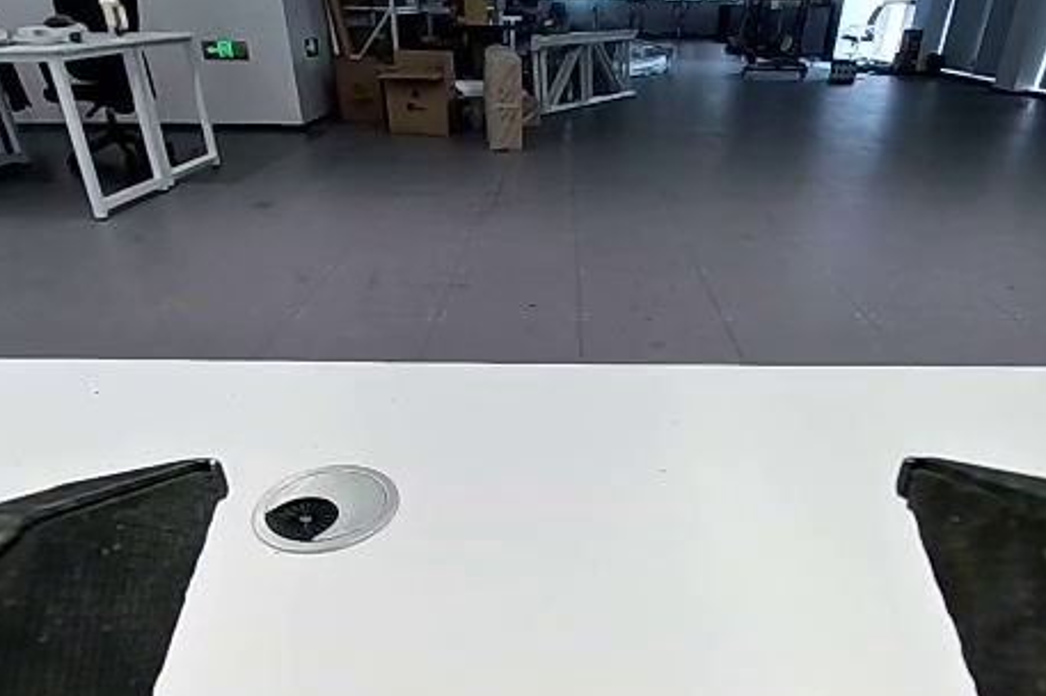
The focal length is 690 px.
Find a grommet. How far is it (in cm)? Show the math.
Pixel: (326, 509)
Edges: (252, 520), (396, 498)
Apparent span = √((396 − 252)² + (520 − 498)²) = 146 px
Physical span ≈ 5.9 cm
Depth = focal length × physical span ÷ apparent span = 690 × 5.9 ÷ 146 = 27.9 cm
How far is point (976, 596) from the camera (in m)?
0.082
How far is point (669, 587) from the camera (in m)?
0.261
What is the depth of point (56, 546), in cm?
6.9
